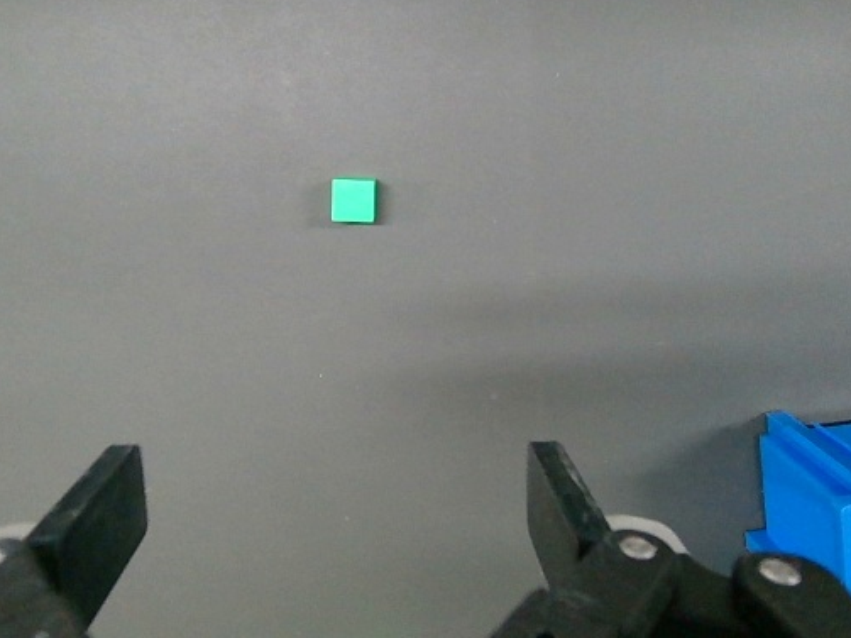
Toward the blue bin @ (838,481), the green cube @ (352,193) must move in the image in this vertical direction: down.
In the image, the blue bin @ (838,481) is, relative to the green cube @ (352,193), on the right.
